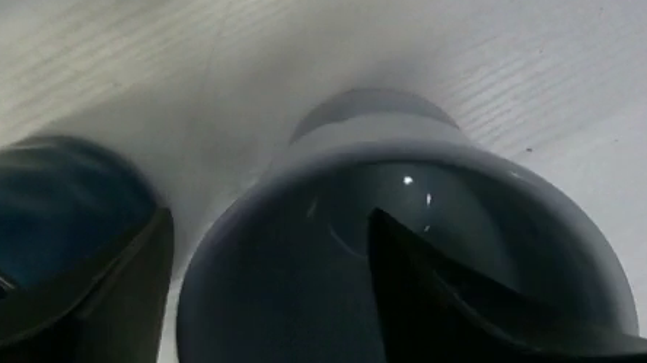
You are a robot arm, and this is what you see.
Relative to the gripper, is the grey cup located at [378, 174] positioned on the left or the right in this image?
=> right
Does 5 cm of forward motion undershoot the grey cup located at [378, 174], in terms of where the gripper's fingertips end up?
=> no
